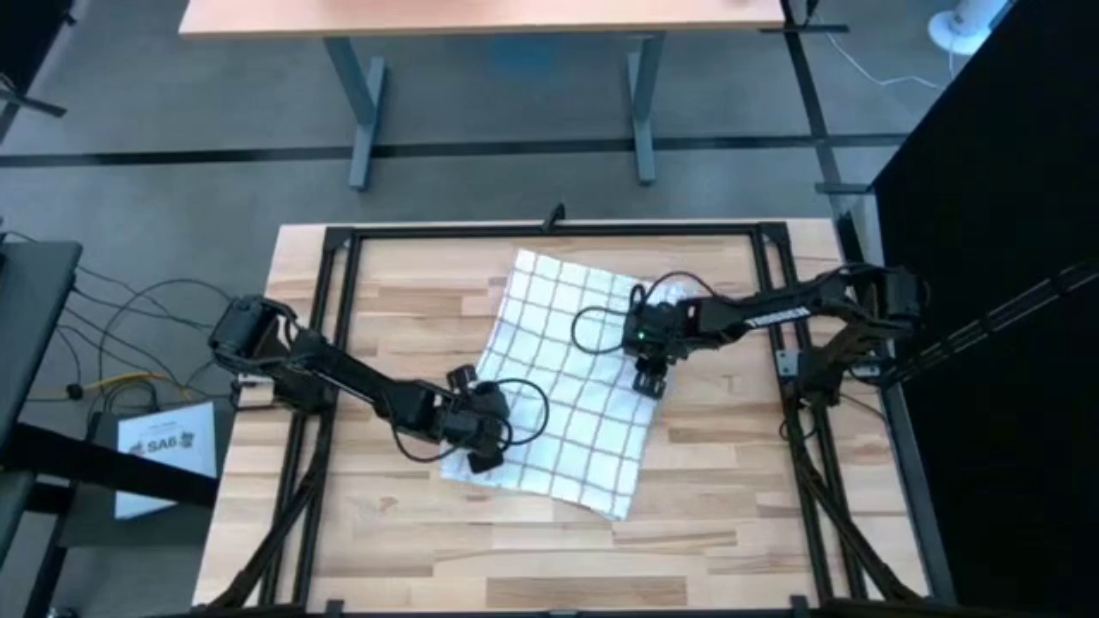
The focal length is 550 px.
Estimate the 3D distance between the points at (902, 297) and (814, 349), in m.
0.244
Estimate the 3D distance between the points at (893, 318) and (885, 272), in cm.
6.7
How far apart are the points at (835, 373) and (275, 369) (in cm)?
82.1
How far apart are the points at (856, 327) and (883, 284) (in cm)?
6.3
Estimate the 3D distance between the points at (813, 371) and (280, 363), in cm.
79.0
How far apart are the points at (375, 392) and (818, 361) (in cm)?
68.5
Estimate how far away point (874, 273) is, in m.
0.700
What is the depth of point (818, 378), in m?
0.883
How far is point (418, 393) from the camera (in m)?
0.804
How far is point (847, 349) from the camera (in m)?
0.791
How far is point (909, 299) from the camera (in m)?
0.668
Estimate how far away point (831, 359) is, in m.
0.831
